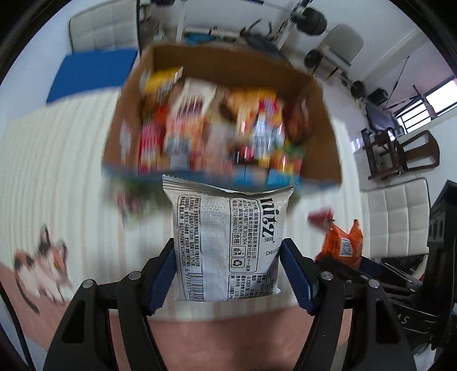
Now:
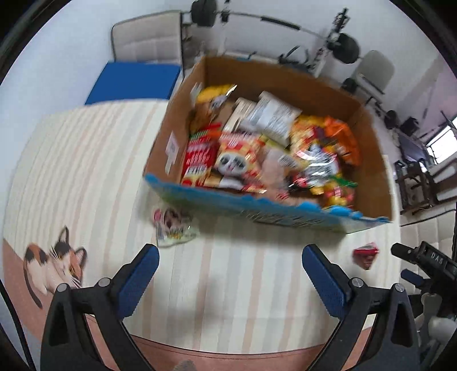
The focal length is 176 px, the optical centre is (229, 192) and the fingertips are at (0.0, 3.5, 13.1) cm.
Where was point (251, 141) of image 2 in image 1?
[195, 122]
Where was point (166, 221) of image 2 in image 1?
[127, 202]
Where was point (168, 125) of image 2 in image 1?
[120, 116]
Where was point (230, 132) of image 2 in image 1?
[176, 116]
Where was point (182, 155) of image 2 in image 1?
[136, 142]
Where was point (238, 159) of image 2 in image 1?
[182, 141]
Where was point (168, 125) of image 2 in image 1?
[119, 116]
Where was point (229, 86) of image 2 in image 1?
[176, 72]
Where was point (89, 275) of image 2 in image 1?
[71, 268]
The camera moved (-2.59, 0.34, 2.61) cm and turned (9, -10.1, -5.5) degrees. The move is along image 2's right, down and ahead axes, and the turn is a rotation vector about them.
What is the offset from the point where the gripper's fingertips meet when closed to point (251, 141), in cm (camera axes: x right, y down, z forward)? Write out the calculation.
Match in image 1: (195, 122)
Lens distortion: too large to triangulate
Depth by eye ≈ 22.3 cm
Right of the camera ≈ 2.9 cm
Down from the camera ≈ -6.7 cm
From the fingertips = (right, down, depth) - fingertips = (2.9, -6.7, 22.3) - (0.0, 3.5, 13.1) = (2.9, -10.2, 9.2) cm
Would the fingertips close on that exact spot? no
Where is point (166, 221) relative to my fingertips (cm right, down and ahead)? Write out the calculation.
Match in image 1: (127, 202)
Lens distortion: too large to triangulate
Depth by eye ≈ 23.9 cm
Right of the camera ≈ -9.0 cm
Down from the camera ≈ 4.1 cm
From the fingertips = (right, down, depth) - fingertips = (-9.0, 4.1, 23.9) - (0.0, 3.5, 13.1) = (-9.0, 0.6, 10.8) cm
Would the fingertips close on that exact spot? no
